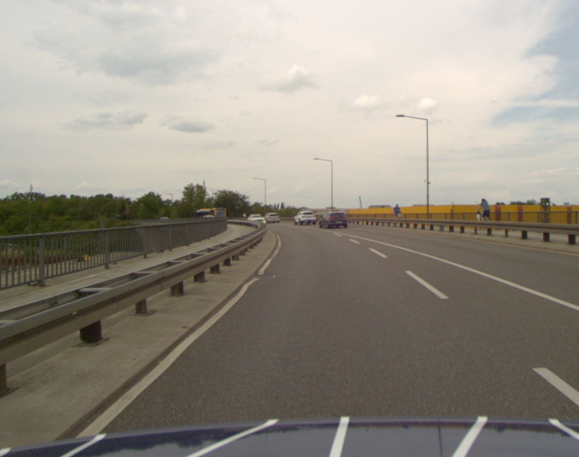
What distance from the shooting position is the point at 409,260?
39.3ft

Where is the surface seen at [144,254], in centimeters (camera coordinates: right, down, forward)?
(-421, 77, 1301)

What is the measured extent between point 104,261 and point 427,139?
2635 cm

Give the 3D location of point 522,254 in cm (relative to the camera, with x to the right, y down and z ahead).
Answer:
(728, 83, 1181)

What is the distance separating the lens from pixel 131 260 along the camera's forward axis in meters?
12.1

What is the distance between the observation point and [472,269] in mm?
9689

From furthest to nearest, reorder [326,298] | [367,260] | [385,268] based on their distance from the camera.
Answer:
[367,260] → [385,268] → [326,298]

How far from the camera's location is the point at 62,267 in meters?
9.06

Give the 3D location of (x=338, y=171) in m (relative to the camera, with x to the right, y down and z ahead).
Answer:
(7.04, -7.74, 54.44)

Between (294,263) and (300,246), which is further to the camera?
(300,246)

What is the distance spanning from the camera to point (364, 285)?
341 inches

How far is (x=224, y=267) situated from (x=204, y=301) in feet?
12.0

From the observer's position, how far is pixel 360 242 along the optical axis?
1987 centimetres

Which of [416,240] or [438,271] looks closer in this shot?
[438,271]

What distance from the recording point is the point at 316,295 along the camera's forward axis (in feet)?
26.2

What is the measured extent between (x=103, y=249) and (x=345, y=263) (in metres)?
6.46

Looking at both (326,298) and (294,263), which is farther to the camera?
(294,263)

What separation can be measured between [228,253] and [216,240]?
1263cm

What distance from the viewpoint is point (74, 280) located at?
10001mm

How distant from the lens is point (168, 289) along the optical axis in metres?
6.43

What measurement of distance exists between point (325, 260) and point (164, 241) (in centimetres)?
562

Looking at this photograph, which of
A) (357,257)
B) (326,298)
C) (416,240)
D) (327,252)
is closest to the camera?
(326,298)

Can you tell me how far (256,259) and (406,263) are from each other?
530 centimetres
